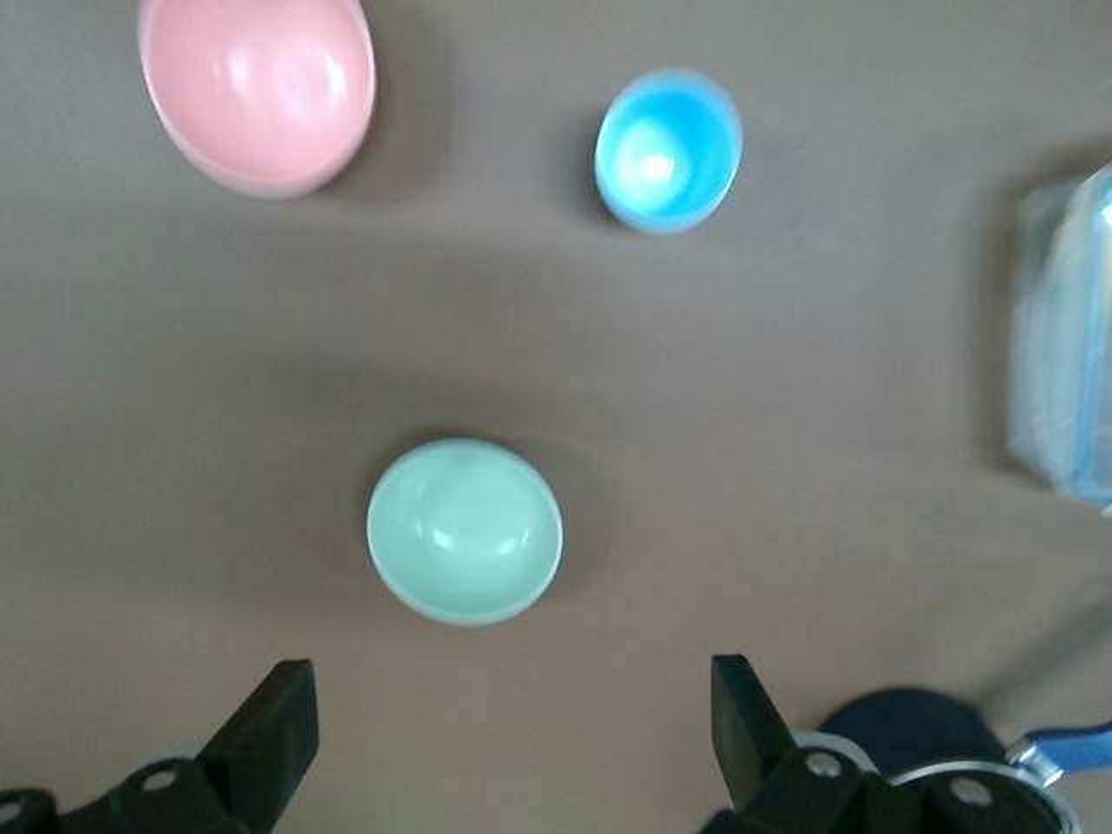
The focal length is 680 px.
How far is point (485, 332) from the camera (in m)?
0.476
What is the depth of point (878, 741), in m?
0.505
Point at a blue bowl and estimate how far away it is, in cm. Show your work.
Position in the image: (669, 138)
Opposite edges: (605, 120), (730, 182)
Apparent size = √((730 - 605)² + (182 - 120)²) = 140 px
Actual size ≈ 8.2 cm
Depth = focal length × actual size / apparent size = 680 × 8.2 / 140 = 39.8 cm
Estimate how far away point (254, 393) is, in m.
0.495
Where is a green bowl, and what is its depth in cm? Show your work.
Position in the image: (464, 529)
Opposite edges: (369, 532), (562, 532)
Apparent size = 562 - 369 = 193 px
Actual size ≈ 14.1 cm
Depth = focal length × actual size / apparent size = 680 × 14.1 / 193 = 49.7 cm
